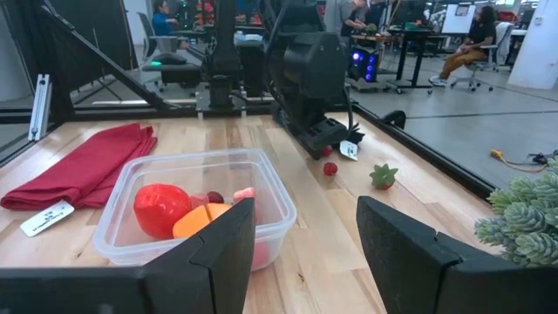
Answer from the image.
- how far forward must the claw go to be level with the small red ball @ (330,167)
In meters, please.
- 0.332 meters along the approach axis.
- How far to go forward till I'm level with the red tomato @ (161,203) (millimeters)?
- About 163 millimeters.
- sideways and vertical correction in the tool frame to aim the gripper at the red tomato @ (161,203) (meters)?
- The gripper should go 0.134 meters left and 0.092 meters down.
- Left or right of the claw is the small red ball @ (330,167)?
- Right, judging by the image.
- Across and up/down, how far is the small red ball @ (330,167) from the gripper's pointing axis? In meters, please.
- Go 0.070 meters right and 0.120 meters down.
